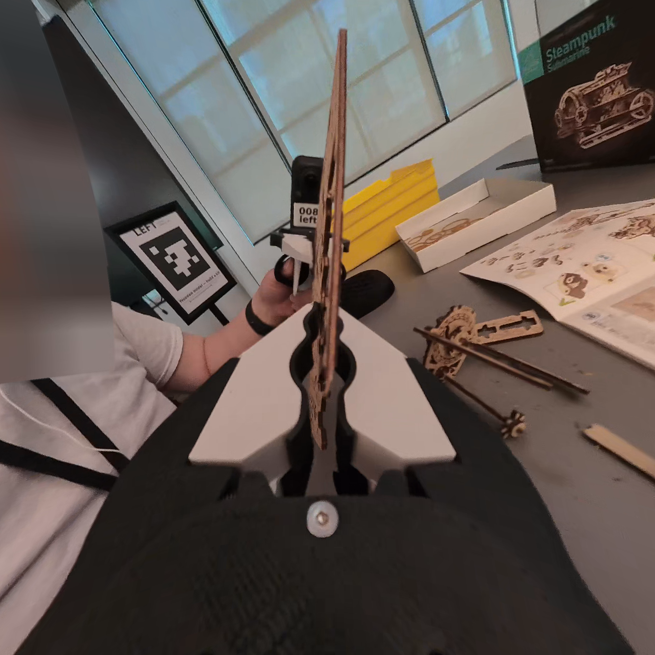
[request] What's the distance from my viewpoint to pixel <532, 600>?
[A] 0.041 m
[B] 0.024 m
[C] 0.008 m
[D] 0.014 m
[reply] A
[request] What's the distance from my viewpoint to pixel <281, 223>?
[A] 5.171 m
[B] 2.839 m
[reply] B
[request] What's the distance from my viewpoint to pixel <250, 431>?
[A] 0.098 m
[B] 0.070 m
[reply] B
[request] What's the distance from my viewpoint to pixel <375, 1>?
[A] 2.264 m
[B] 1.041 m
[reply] A
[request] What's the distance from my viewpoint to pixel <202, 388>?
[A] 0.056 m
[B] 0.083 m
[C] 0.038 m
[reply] B
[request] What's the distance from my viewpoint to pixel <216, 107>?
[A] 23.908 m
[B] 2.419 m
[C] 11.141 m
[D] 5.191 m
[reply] B
